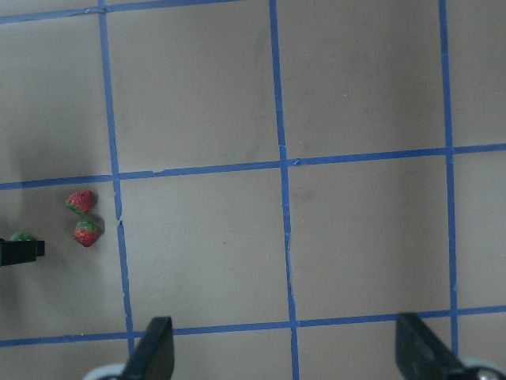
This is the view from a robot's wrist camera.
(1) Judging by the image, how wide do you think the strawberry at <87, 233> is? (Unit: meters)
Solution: 0.034 m
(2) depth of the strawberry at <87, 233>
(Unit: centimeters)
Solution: 50.8 cm
